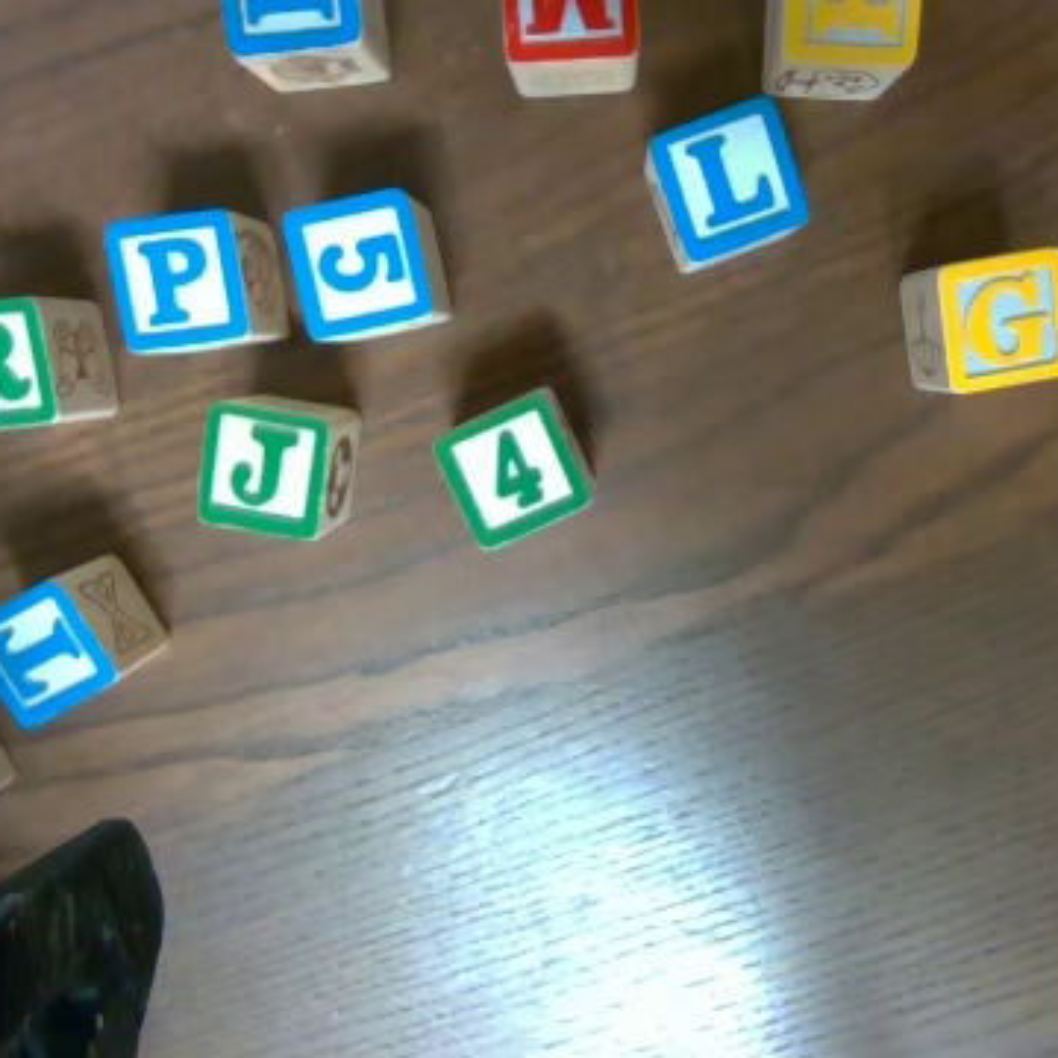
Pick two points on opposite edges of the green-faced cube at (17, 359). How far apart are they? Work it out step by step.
Real span ≈ 2.9 cm
Opposite edges: (10, 302), (27, 427)
Span in pixels = √((27 − 10)² + (427 − 302)²) = 126 px
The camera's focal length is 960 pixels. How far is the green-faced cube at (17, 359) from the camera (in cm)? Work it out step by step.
Distance = focal length × real span ÷ span in pixels = 960 × 2.9 ÷ 126 = 22.1 cm
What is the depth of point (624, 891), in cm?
28.3
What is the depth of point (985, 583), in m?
0.27
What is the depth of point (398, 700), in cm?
27.2
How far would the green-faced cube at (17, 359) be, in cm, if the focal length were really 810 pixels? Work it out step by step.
Distance = focal length × real span ÷ span in pixels = 810 × 2.9 ÷ 126 = 18.6 cm
